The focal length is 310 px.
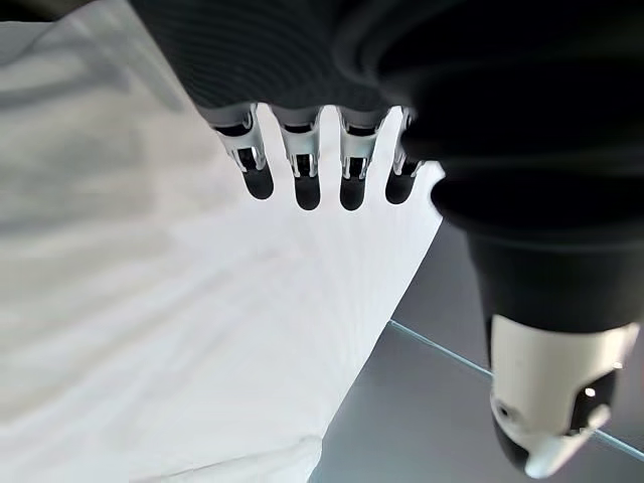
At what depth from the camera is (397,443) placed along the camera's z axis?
0.99 meters

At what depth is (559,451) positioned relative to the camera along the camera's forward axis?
0.251 ft

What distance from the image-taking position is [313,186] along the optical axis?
173mm

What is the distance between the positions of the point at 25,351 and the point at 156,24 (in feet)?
0.64

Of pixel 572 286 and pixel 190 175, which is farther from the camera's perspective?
pixel 190 175

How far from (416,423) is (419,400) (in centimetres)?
6.8

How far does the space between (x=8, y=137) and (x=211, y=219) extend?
110 millimetres

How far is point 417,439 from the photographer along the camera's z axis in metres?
1.00

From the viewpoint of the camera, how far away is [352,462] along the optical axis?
3.183 feet

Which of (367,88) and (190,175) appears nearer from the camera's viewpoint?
(367,88)

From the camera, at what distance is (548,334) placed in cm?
6.5

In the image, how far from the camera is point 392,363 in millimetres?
1118

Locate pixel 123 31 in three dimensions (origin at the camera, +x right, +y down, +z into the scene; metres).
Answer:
(-0.102, -0.113, 0.156)

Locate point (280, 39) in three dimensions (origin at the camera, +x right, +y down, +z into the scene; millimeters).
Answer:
(-9, -42, 60)

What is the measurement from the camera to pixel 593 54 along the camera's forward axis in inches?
1.64

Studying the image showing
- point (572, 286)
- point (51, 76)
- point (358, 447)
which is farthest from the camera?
point (358, 447)

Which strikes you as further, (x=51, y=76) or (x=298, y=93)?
(x=51, y=76)

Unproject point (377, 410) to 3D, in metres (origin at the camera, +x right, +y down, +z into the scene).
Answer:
(0.161, 0.496, 1.041)

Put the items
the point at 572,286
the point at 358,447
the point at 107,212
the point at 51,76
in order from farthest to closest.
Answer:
the point at 358,447
the point at 107,212
the point at 51,76
the point at 572,286

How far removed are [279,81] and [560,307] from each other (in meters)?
0.07

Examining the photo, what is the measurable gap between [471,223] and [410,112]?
0.03 metres

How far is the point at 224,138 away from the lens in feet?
0.41

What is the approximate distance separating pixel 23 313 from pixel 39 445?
96mm
